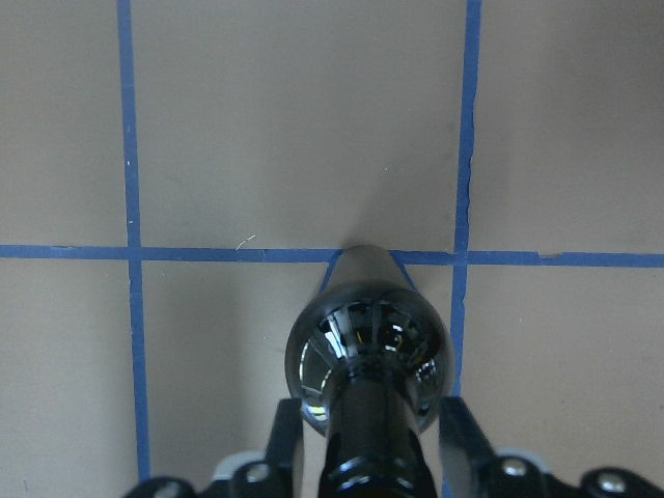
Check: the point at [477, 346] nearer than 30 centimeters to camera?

No.

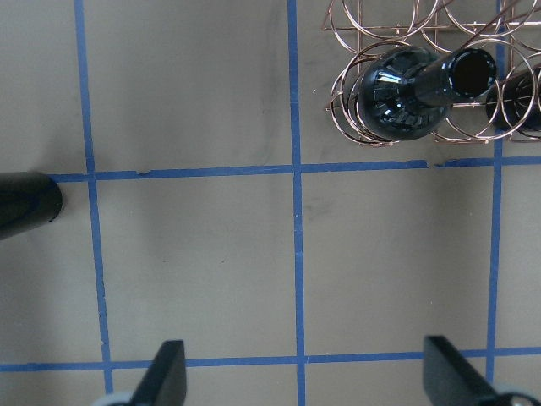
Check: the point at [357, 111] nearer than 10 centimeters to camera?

No.

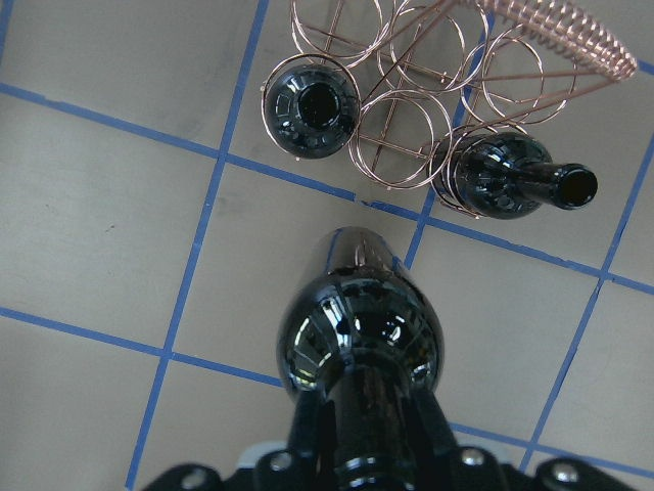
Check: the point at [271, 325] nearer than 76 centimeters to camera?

Yes.

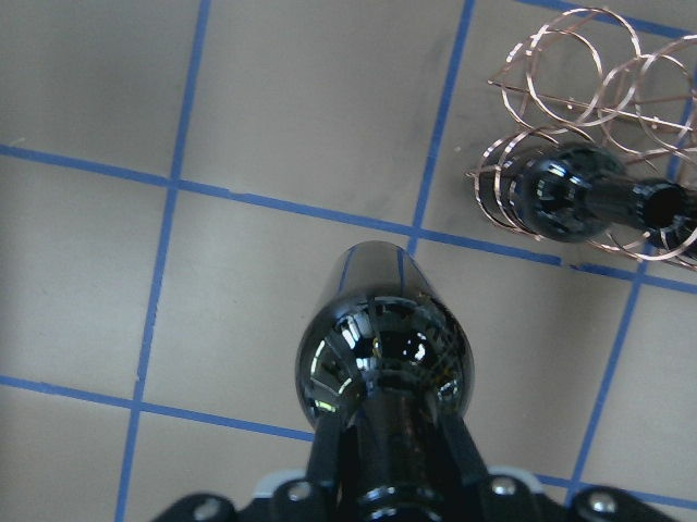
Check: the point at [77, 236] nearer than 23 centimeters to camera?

No.

